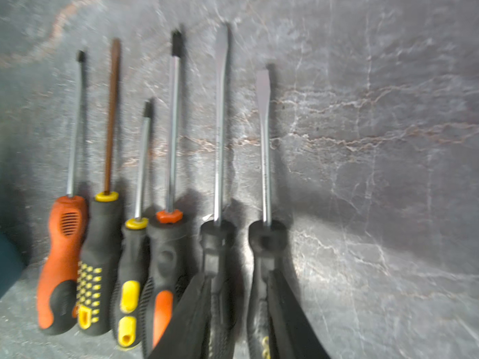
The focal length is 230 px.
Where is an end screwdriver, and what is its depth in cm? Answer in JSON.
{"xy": [166, 283], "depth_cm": 13.5}
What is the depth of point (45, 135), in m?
0.19
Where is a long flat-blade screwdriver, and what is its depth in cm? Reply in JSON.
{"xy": [132, 267], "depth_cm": 15.0}
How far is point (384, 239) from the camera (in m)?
0.11
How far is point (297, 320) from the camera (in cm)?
7.2
